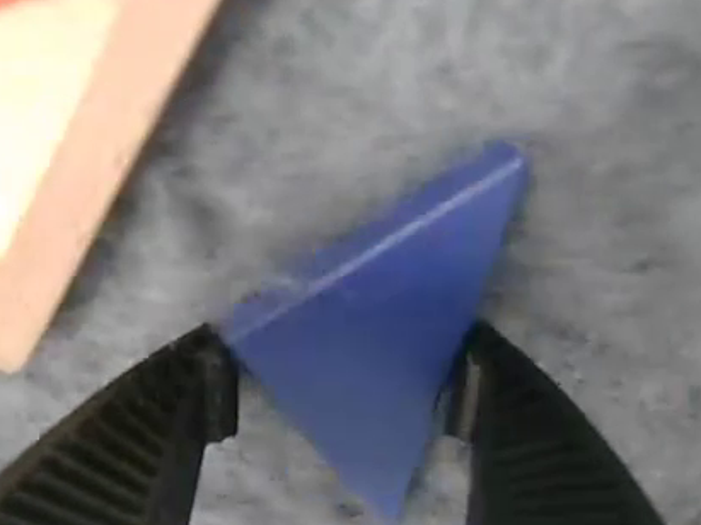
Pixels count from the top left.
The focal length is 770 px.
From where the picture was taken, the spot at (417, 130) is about 102 millimetres away.
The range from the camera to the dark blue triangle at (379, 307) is 109 millimetres.
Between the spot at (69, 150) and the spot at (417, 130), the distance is 45 millimetres.
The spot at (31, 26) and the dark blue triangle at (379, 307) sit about 59 millimetres from each other.
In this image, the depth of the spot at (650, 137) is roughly 105 millimetres.
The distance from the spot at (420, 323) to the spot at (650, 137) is 39 millimetres.
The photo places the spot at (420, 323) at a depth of 111 millimetres.
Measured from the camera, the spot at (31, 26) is 93 millimetres away.
